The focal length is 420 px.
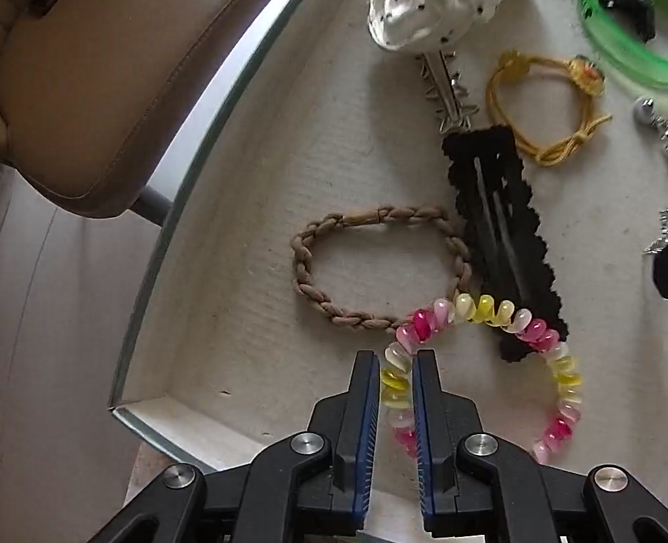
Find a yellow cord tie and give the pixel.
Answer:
(549,105)

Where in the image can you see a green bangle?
[630,44]

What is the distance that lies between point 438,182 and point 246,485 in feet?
0.389

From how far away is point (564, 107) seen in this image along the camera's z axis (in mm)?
143

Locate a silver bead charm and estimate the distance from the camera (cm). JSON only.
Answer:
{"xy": [660, 126], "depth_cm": 13.5}

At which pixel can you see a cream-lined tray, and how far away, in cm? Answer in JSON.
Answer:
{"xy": [231, 227], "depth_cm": 15.3}

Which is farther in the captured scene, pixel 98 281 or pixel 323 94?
pixel 98 281

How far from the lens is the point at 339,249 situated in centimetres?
14.8

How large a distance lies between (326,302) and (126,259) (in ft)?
2.604

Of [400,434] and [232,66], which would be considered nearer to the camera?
[400,434]

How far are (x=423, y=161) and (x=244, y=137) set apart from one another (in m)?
0.067

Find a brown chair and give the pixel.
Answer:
(55, 17)

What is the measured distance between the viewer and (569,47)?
14.7 centimetres

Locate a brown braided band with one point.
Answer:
(326, 261)

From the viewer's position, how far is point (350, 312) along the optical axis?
14.0cm

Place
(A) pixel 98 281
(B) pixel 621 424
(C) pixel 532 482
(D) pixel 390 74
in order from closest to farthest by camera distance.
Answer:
(C) pixel 532 482, (B) pixel 621 424, (D) pixel 390 74, (A) pixel 98 281

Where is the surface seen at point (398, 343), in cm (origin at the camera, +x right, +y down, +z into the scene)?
(2.0, 2.3, 12.7)

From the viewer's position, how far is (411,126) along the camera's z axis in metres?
0.151

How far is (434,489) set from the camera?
71 millimetres

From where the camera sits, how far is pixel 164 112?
341mm

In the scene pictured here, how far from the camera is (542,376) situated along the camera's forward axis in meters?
0.131

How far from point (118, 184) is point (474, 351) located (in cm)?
33.8

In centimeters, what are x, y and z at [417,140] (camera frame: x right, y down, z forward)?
(3.1, -4.9, 15.0)
